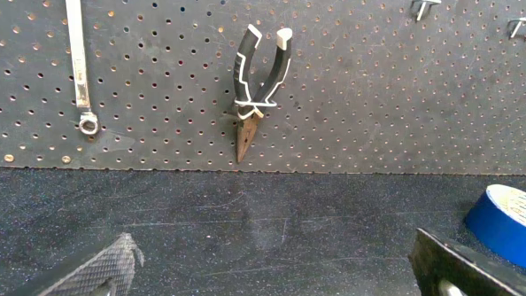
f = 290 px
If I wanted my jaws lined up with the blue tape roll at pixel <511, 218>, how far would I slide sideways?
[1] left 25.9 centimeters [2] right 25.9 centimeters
2
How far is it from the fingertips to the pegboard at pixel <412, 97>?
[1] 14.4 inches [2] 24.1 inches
1
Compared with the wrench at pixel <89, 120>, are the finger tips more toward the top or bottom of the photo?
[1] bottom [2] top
1
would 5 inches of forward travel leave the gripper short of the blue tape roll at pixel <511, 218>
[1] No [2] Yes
2
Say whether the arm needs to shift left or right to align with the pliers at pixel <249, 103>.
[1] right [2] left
2
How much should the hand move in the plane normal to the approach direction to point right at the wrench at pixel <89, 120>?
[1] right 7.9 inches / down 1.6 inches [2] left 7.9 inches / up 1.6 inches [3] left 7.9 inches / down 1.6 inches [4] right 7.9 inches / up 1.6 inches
3
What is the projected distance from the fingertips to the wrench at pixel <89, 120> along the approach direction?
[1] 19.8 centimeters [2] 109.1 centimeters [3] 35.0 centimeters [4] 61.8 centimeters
1
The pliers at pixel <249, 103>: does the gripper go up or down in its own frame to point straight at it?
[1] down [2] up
1
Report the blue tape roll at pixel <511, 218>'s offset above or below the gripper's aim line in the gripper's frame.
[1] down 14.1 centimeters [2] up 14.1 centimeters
1
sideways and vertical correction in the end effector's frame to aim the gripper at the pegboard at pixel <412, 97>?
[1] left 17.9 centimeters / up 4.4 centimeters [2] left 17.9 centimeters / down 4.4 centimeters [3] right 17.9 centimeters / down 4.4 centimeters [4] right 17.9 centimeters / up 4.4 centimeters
3
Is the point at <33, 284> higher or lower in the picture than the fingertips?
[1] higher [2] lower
2
